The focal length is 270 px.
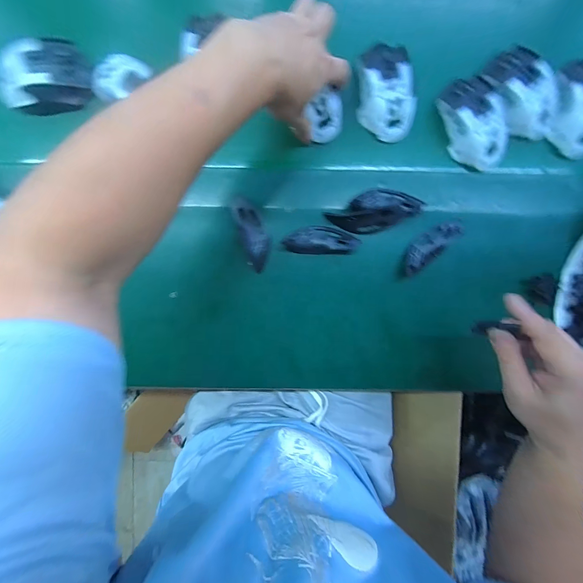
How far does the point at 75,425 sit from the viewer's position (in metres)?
0.147

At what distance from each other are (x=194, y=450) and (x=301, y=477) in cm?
20.0

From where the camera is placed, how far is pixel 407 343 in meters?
0.379

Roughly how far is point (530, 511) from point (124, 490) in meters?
1.249

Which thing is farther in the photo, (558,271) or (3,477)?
(558,271)

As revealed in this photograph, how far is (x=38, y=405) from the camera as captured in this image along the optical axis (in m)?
0.135

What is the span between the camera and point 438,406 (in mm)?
440

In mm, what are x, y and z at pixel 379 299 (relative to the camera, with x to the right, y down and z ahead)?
(121, 11, 374)

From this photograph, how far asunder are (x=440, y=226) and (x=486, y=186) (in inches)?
3.61

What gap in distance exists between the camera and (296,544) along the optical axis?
0.235m

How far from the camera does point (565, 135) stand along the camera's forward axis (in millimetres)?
363

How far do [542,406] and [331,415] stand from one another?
264 mm

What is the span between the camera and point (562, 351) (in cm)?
25.0

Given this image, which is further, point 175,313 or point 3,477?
point 175,313

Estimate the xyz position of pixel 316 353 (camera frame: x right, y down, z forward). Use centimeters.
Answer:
(3.5, 8.7, 38.2)

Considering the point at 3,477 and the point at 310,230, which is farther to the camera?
the point at 310,230

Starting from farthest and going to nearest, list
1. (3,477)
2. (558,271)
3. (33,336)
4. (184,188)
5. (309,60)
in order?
1. (558,271)
2. (309,60)
3. (184,188)
4. (33,336)
5. (3,477)

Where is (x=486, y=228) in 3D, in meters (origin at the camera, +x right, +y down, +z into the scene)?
(0.260, -0.084, 0.365)

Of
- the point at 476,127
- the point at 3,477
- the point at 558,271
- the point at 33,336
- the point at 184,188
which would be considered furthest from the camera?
the point at 558,271

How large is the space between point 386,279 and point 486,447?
0.345m

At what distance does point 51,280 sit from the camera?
0.518 feet

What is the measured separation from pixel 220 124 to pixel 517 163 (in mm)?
416

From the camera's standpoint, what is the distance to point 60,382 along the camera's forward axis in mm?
144
